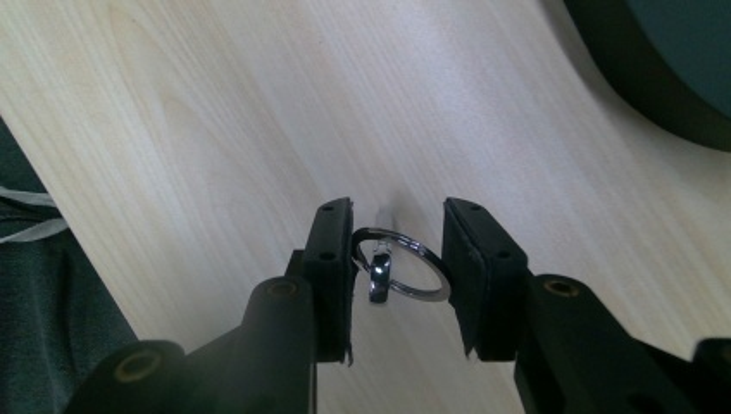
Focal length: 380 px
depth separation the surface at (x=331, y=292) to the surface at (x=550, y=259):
7.6 centimeters.
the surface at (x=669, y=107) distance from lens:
12.5 centimeters.
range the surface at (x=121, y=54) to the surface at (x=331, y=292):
15.0 centimeters.
